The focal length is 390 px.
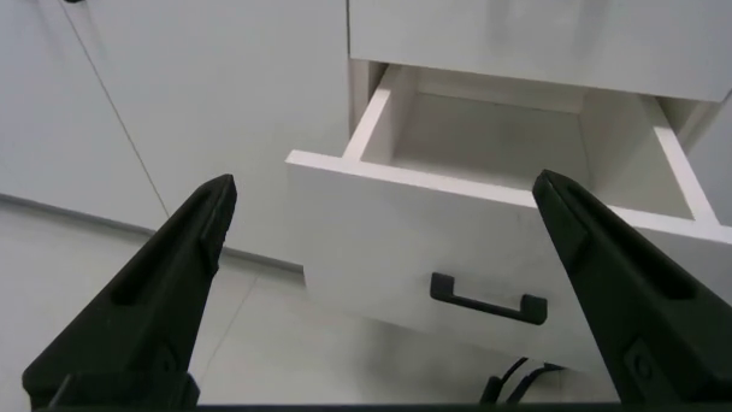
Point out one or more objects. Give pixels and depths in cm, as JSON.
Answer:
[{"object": "open drawer", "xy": [379, 248], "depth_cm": 33.8}]

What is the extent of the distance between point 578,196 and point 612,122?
0.480m

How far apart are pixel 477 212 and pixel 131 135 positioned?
1.837 ft

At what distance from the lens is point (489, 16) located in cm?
37.2

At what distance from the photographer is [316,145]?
52.3 centimetres

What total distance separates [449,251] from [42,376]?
0.927 ft

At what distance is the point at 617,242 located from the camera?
9.7cm

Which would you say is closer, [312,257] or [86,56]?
[312,257]

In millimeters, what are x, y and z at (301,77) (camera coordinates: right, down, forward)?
(-76, -151, 464)

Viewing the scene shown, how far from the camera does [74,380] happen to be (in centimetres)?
6.2

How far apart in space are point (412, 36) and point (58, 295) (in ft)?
2.859

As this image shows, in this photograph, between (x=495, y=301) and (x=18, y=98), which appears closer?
(x=495, y=301)

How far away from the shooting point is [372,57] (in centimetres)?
42.5

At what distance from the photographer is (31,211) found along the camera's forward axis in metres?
0.942

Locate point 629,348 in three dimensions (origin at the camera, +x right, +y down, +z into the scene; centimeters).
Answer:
(5.8, 3.1, 8.6)

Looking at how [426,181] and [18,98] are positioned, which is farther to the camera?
[18,98]

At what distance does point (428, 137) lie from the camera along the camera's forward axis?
596 millimetres

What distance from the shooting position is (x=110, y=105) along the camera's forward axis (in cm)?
57.5
